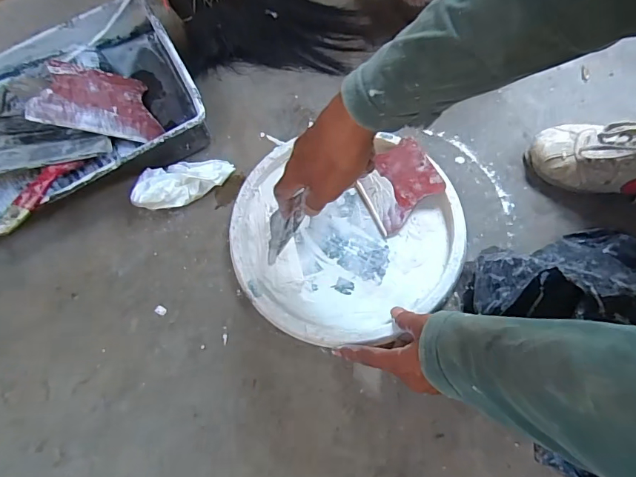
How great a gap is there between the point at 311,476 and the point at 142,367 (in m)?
0.235

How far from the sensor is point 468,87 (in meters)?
0.307

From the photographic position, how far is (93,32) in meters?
0.652

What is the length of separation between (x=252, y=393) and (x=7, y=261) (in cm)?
37.4

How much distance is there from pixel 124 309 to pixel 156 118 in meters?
0.288

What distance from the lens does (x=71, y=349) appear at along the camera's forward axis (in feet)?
1.711

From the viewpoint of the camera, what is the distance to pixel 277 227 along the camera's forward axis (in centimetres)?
52.0

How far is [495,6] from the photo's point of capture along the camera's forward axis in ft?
0.844

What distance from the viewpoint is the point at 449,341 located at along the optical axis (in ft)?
1.324

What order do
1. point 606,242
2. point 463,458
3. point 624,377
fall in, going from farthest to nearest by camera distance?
point 606,242
point 463,458
point 624,377

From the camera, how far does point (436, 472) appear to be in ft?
1.493

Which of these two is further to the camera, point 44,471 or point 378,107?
point 44,471

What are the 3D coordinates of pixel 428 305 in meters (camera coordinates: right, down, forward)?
(0.130, 0.079, 0.504)

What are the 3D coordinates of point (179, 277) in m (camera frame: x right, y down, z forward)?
(-0.180, 0.050, 0.551)

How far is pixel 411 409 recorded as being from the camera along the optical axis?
0.479m

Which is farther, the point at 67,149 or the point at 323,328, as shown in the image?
the point at 67,149

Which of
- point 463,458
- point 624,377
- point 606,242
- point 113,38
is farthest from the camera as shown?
point 113,38

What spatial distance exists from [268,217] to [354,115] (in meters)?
0.261

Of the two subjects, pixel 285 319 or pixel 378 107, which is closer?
pixel 378 107

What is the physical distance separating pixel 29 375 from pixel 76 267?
14.0 cm

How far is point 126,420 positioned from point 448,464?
0.362 meters

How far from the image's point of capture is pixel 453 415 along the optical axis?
1.551ft

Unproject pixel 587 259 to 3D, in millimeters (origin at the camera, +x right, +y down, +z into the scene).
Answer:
(306, 24, 484)
